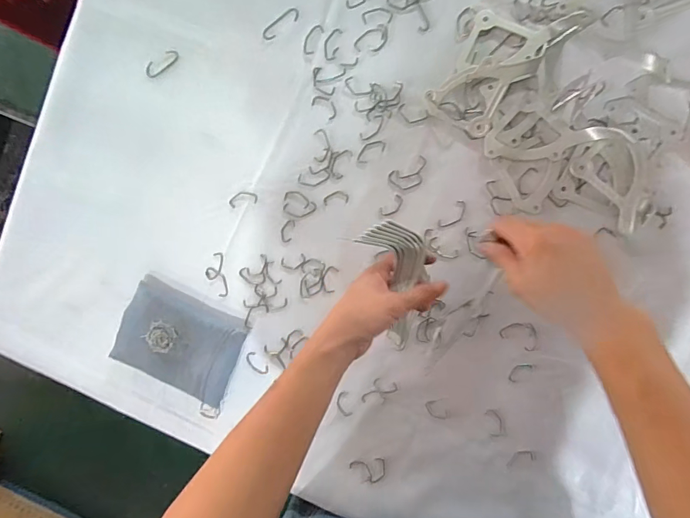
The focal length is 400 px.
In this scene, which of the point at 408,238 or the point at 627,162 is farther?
the point at 627,162

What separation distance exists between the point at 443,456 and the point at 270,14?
0.614 m

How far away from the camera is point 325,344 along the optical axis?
1.079 ft

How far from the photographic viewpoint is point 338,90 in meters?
0.518

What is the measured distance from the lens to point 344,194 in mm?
525

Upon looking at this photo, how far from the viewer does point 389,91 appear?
1.678 ft

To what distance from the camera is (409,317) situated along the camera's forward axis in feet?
1.688

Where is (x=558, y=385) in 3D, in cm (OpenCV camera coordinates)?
(26.3, 15.6, 49.4)

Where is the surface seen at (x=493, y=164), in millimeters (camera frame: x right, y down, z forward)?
(185, -117, 496)

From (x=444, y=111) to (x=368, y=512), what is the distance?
52.8 centimetres

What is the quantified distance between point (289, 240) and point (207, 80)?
0.811ft

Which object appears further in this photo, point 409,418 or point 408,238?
point 409,418

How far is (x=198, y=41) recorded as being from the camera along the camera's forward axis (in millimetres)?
543

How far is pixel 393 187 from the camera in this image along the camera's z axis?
0.514 m

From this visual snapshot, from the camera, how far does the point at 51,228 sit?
1.902 feet

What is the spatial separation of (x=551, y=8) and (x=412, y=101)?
19.4 centimetres

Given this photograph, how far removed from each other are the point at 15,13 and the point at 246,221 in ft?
2.166

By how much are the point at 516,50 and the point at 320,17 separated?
251 millimetres

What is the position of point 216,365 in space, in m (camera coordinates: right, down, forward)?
(-0.168, 0.139, 0.523)

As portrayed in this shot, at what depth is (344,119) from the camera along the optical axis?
52.0cm

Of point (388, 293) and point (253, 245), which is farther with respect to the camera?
point (253, 245)
